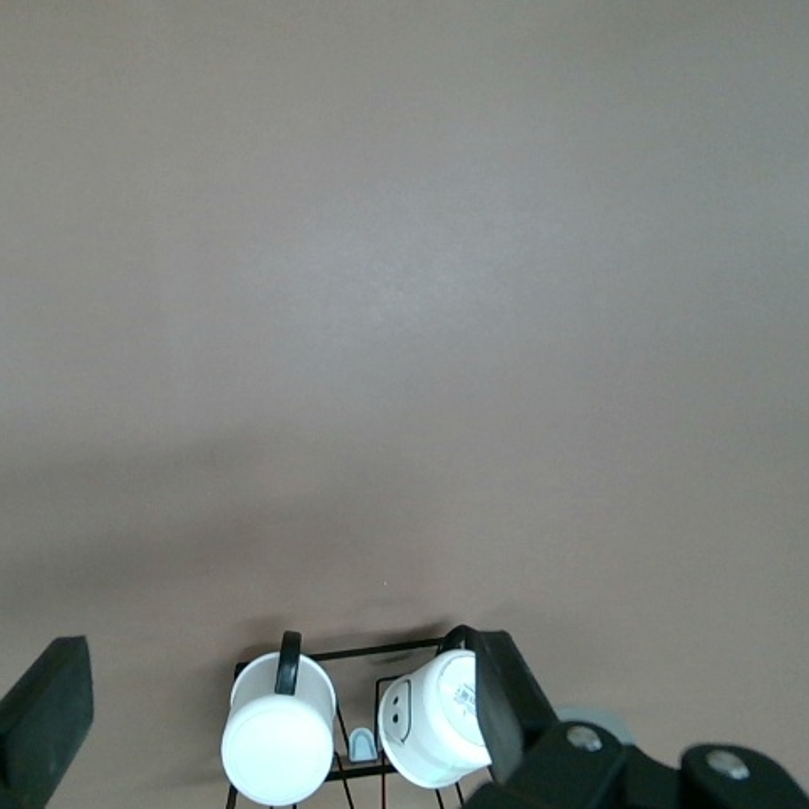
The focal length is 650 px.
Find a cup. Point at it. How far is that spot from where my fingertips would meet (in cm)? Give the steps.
Where the fingertips would meet: pixel (284, 644), depth ≈ 16.4 cm
Cup: pixel (280, 725), depth ≈ 49.6 cm
Forward = object depth − fingertip depth = 49.6 − 16.4 = 33.2 cm
Right of the fingertips ≈ -2.5 cm
Down from the fingertips ≈ 18.4 cm
Total distance = √(forward² + right² + down²) = √(33.2² + (-2.5)² + 18.4²) = 38.0 cm
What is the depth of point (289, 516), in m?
0.63
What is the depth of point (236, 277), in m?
0.61
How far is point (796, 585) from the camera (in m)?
0.65
